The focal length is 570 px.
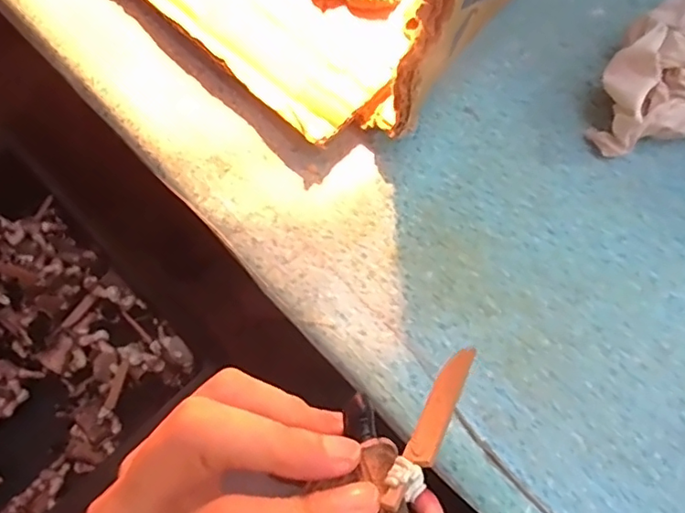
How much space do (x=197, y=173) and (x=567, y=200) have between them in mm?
171

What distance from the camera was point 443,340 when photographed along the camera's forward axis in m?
0.241

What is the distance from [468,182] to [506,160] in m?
0.022

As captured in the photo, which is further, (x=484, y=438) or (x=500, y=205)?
(x=500, y=205)

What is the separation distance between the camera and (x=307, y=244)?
0.823 ft

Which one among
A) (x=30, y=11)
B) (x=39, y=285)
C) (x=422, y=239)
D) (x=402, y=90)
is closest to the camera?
(x=402, y=90)

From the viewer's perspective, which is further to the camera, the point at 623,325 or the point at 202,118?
the point at 202,118

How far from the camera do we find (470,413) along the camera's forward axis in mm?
232

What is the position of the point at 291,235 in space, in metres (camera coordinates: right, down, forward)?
(-0.023, -0.010, 0.252)

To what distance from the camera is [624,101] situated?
0.796ft

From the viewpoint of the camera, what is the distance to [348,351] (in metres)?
0.239

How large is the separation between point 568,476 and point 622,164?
0.466ft

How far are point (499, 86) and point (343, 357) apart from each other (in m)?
0.152

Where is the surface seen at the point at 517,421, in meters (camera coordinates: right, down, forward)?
(0.070, 0.066, 0.232)

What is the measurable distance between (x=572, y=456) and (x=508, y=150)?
13.6 centimetres

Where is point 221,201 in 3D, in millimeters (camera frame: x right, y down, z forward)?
(-55, -25, 260)

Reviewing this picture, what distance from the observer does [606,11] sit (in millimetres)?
293

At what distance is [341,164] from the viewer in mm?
265

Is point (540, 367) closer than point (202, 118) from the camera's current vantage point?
Yes

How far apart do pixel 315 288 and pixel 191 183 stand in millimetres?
77

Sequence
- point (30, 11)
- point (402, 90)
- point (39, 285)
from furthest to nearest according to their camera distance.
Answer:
1. point (39, 285)
2. point (30, 11)
3. point (402, 90)

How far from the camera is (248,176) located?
263mm

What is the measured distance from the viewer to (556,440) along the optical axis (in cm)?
23.0
